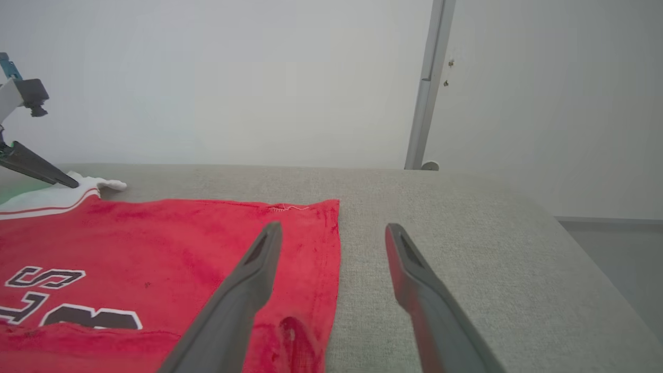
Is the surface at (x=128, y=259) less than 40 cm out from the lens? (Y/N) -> Y
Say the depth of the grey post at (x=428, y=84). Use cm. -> 50.8 cm.
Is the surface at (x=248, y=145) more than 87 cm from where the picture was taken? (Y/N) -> N
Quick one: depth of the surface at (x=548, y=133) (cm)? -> It's roughly 57.6 cm from the lens.
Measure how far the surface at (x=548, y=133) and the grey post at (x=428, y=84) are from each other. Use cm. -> approx 31.5 cm
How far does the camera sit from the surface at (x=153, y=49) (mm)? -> 470 mm from the camera.
